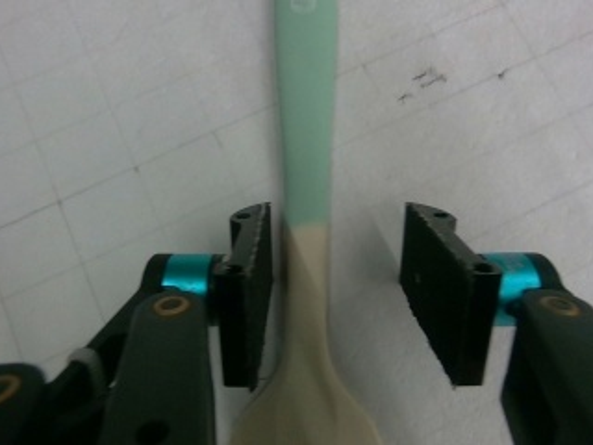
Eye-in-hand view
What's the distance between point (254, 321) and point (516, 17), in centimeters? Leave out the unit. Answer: 11.8
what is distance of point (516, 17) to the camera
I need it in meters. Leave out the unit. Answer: 0.120
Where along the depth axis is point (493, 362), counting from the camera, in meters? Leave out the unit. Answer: 0.093
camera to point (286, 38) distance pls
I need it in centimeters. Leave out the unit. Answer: 11.9
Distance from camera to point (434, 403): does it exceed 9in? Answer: no
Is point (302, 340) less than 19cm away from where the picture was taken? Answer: yes
